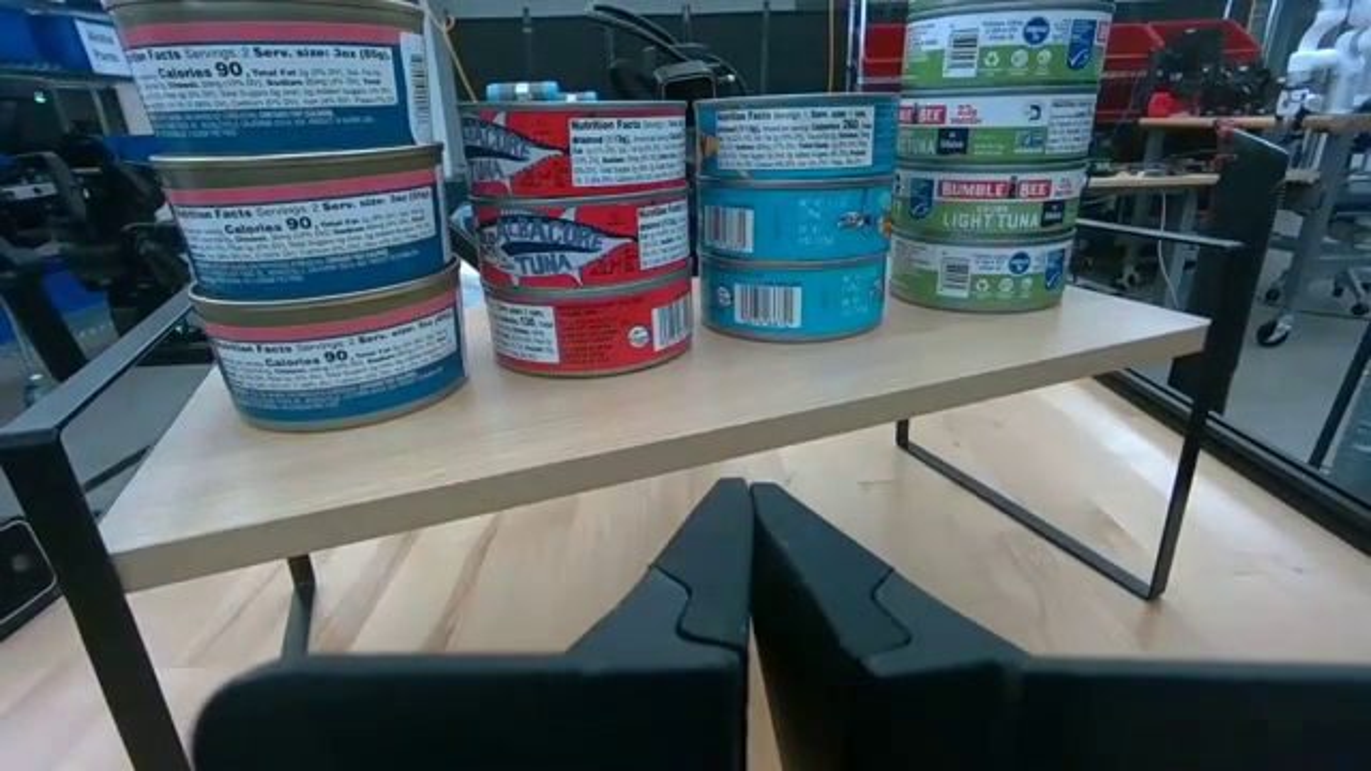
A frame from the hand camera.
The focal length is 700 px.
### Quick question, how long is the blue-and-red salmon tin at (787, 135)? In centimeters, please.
It's about 7.6 cm long.

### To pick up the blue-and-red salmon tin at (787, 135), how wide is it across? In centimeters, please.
3.0 cm wide.

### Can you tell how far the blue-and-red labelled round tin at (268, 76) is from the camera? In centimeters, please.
The camera is 18.4 cm from the blue-and-red labelled round tin at (268, 76).

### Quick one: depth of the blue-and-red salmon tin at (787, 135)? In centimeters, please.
Depth: 25.7 cm.

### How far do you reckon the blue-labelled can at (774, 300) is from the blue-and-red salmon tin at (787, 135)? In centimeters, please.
Approximately 6.3 cm.

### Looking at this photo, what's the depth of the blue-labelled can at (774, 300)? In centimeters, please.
28.0 cm, roughly.

